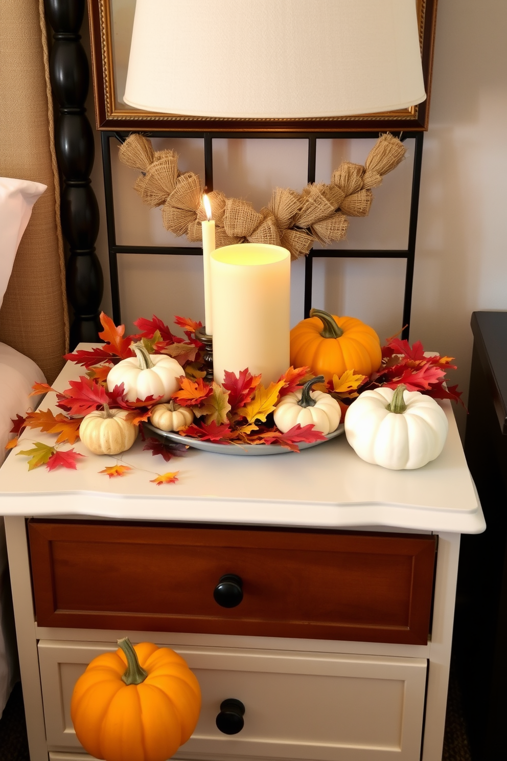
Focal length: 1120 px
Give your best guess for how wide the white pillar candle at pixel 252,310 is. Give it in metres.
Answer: about 0.09 meters
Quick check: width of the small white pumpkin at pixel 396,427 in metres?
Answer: about 0.11 meters
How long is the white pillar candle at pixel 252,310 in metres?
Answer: about 0.16 meters
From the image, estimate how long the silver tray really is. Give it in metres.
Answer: about 0.22 meters
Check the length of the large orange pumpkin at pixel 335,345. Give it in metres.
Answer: about 0.11 meters
